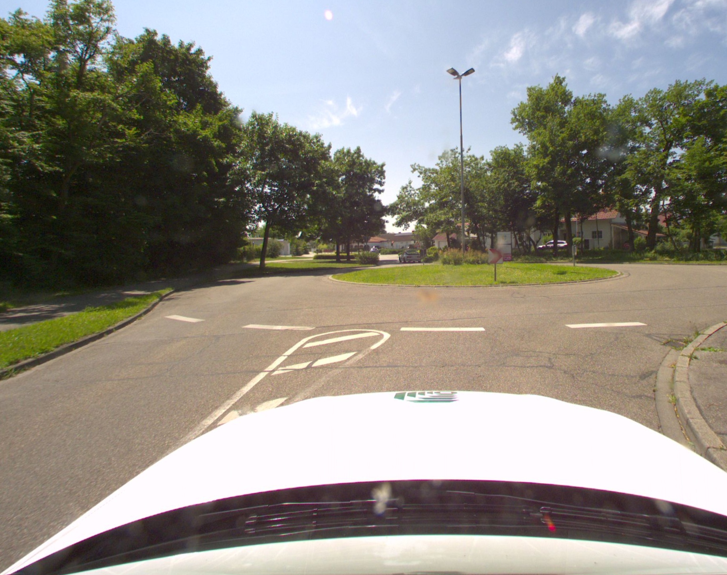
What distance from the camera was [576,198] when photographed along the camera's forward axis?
2928cm

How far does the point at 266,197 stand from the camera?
82.7 ft

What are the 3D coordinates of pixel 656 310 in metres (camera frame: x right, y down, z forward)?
(6.26, 0.51, 7.52)

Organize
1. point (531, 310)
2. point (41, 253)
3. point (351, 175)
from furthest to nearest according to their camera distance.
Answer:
point (351, 175) → point (41, 253) → point (531, 310)

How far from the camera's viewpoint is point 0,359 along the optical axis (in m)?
6.29

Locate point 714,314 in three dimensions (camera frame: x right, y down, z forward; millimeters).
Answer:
(6906, 569, 6785)

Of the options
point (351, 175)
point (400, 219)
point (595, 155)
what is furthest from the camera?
point (400, 219)

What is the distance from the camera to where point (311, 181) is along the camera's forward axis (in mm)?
24194

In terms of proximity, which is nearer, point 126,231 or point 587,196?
point 126,231

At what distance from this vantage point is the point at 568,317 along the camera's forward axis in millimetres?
7273

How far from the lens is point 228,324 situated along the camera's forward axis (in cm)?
851

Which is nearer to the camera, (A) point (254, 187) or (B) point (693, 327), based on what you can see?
(B) point (693, 327)

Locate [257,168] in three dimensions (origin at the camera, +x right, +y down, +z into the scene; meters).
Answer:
(-6.51, -7.49, 25.08)

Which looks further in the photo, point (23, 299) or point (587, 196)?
point (587, 196)

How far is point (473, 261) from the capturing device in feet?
59.3

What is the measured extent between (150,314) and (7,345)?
3.59 m

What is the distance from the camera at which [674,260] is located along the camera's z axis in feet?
71.3

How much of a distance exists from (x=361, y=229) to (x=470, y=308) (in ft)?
118

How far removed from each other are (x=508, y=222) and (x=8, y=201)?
33.8 meters

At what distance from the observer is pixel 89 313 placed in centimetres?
1054

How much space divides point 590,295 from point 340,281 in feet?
30.9

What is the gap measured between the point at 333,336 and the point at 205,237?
2990 centimetres

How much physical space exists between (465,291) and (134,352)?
8.18 metres
